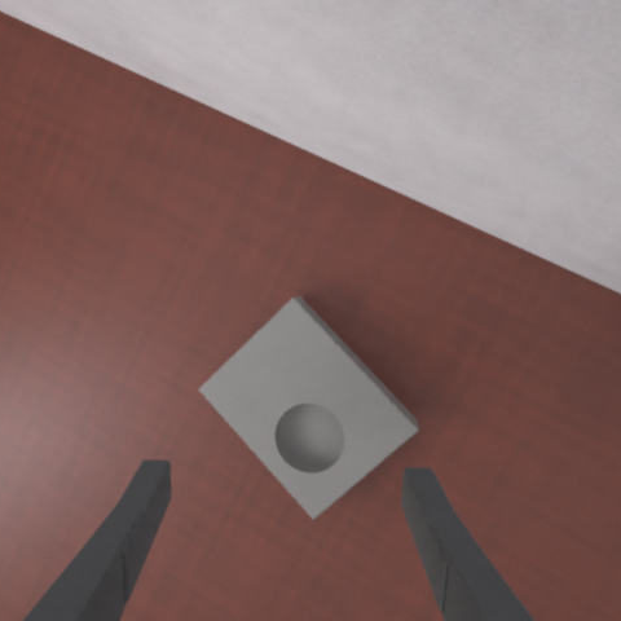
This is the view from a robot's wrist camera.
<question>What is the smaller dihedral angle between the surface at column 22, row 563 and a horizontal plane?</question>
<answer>0°.</answer>
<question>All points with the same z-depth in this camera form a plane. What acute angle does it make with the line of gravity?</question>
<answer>81°.</answer>
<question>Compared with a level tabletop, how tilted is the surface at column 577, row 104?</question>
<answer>90°.</answer>
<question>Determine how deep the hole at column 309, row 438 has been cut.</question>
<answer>0.7 cm.</answer>
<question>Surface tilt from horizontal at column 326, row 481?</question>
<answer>0°.</answer>
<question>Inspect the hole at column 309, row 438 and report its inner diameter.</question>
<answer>2.4 cm.</answer>
